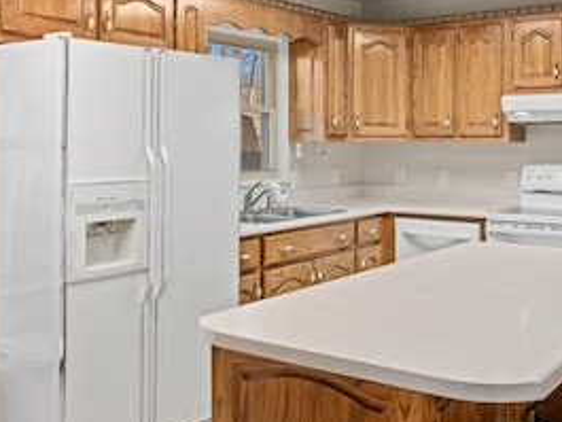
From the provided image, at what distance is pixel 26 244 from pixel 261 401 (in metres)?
1.46

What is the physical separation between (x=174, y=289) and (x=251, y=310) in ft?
4.25

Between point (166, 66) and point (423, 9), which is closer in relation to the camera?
point (166, 66)

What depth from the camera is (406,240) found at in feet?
15.4

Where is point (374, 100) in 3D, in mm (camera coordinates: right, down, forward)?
(634, -748, 5030)

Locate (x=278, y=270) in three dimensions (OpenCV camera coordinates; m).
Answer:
(0.00, 0.30, 4.01)

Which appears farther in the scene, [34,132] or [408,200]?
[408,200]

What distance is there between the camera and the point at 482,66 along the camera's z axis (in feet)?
15.3

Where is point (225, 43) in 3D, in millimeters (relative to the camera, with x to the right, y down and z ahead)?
(-334, -1042, 4665)

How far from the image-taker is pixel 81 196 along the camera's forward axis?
9.64 ft

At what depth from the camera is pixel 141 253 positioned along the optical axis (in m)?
3.18

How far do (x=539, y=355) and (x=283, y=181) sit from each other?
136 inches

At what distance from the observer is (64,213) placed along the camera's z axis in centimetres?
290

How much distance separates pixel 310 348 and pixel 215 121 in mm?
1877

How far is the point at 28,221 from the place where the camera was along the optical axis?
3.00 meters

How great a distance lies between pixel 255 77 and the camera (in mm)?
4896

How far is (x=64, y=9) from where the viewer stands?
127 inches

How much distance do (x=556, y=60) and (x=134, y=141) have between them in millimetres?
2617

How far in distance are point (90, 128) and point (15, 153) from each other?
0.31 m

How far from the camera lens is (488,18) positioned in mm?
4582
